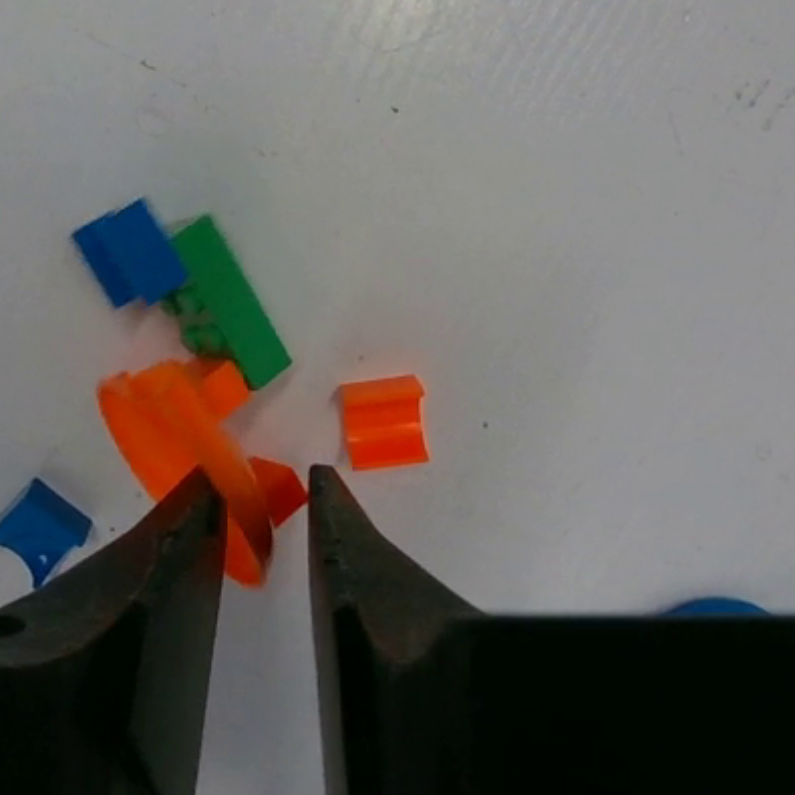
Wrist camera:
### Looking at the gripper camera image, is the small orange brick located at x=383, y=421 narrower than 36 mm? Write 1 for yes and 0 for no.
1

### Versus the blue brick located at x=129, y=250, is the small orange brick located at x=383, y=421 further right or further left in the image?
right

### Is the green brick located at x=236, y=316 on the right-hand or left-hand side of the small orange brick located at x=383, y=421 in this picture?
left

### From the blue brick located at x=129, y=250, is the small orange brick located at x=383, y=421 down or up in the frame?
down

